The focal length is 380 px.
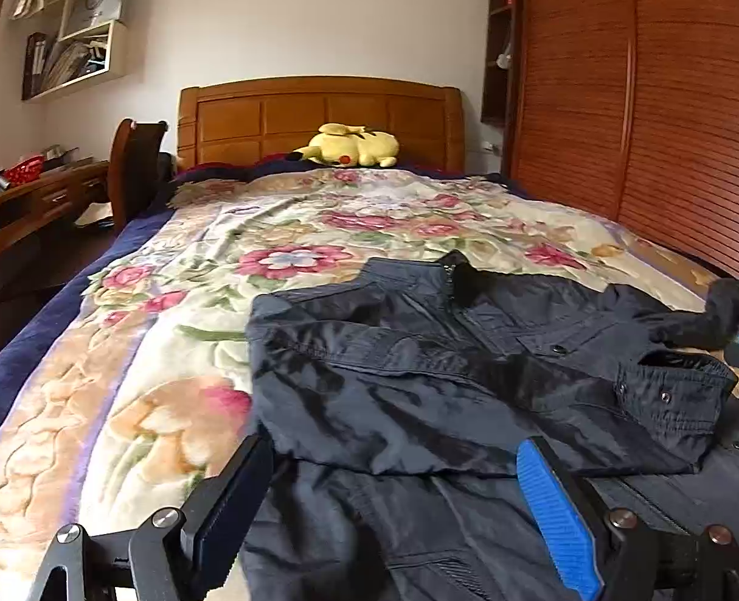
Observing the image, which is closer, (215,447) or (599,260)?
(215,447)

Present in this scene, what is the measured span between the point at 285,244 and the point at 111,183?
67.0cm

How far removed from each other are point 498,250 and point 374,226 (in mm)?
288

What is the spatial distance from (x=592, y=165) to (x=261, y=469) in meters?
1.450

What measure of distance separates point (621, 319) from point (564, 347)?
0.122 m

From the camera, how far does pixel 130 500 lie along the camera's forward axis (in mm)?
197

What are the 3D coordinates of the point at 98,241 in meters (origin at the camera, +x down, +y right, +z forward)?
(-0.223, -0.890, 0.994)

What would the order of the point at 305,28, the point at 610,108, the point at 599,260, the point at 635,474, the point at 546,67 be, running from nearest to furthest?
the point at 635,474 < the point at 599,260 < the point at 610,108 < the point at 546,67 < the point at 305,28

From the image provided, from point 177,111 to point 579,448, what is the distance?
6.260ft

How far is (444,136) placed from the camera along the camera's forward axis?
180.4 centimetres

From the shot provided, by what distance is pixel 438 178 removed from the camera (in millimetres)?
1621

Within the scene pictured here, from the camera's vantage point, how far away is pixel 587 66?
1.051m

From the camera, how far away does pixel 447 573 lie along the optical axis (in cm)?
16.0

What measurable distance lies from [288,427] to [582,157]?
1424mm

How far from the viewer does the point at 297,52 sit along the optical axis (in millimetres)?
1531

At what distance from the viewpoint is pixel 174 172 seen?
4.980 ft

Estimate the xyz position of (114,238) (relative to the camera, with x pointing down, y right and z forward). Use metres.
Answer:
(-0.224, -0.817, 0.993)

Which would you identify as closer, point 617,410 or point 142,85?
point 617,410

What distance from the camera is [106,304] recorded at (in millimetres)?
485

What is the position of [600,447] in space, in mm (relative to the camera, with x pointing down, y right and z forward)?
(103, 168, 221)

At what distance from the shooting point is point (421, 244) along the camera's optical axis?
0.732m

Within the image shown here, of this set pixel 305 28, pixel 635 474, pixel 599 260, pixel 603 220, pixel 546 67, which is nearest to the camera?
pixel 635 474

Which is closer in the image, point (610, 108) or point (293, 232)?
point (293, 232)
